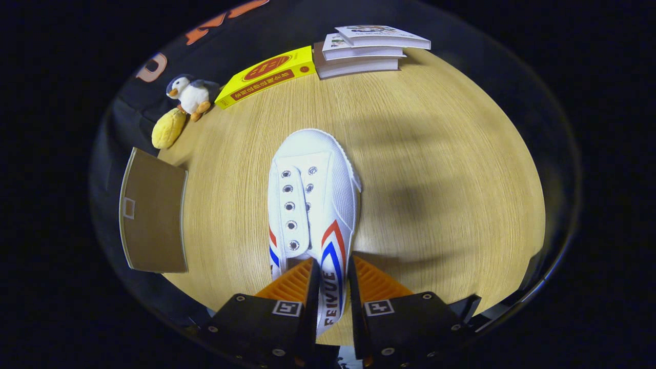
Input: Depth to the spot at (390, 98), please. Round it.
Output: 0.21 meters
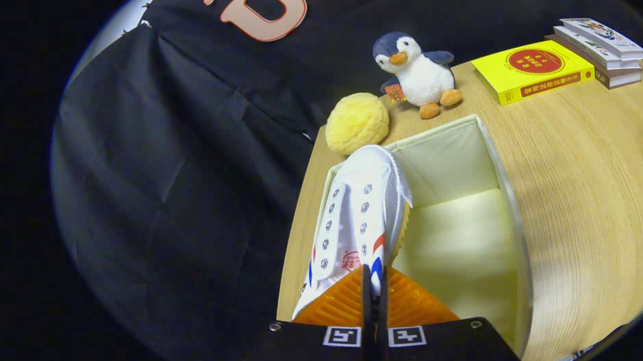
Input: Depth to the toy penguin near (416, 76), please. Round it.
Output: 0.38 meters
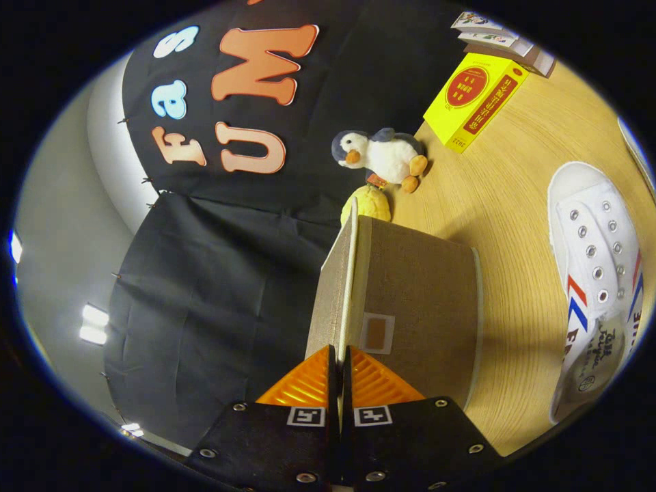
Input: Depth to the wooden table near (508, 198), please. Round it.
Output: 0.20 meters
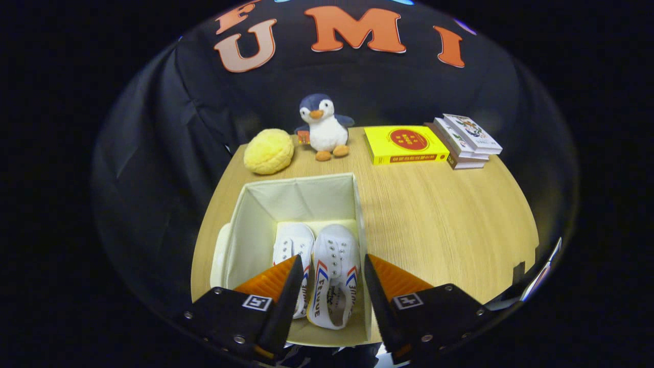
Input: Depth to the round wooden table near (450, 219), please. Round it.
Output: 0.33 meters
